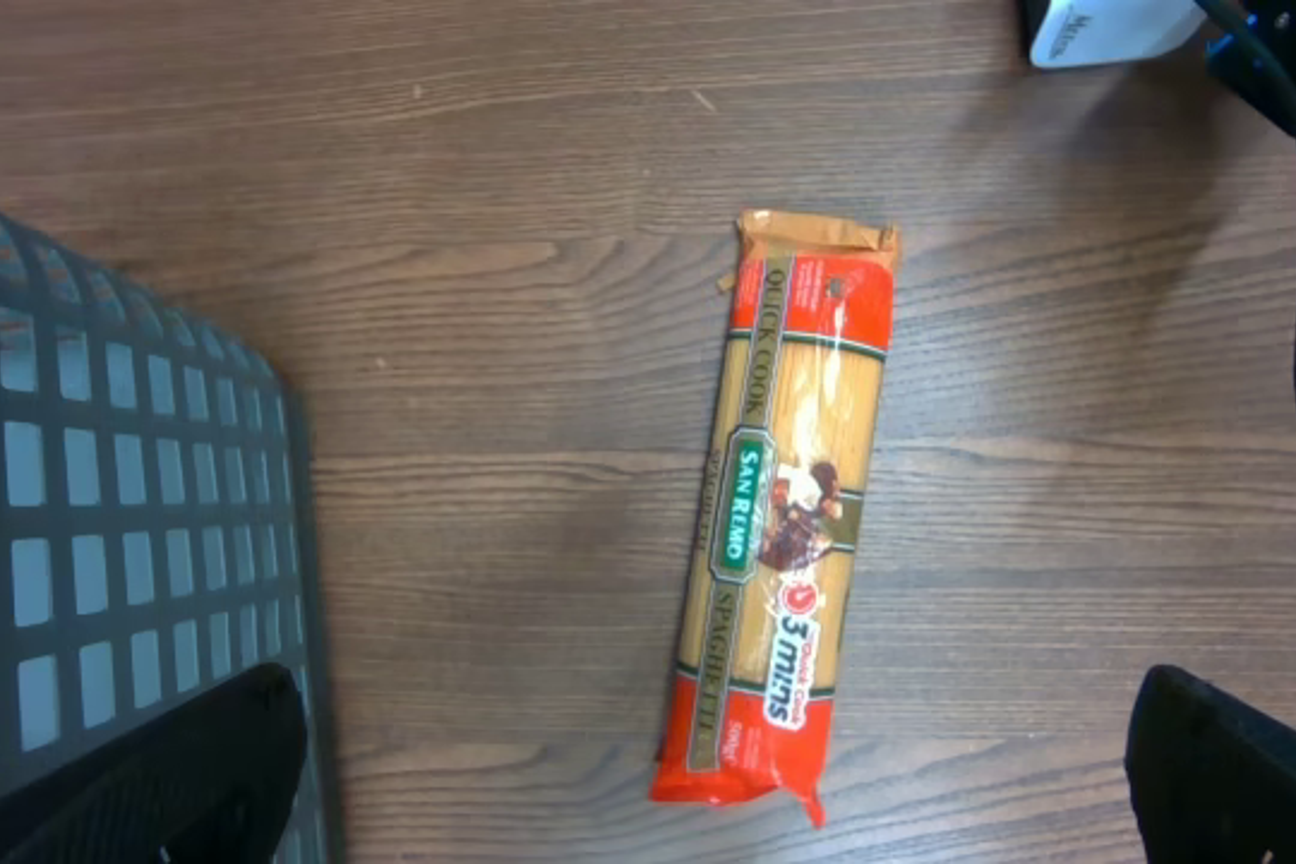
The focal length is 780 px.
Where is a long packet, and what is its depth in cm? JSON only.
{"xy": [783, 490], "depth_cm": 40.1}
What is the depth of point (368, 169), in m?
0.466
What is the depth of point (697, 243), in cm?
45.0
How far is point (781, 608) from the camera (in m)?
0.396
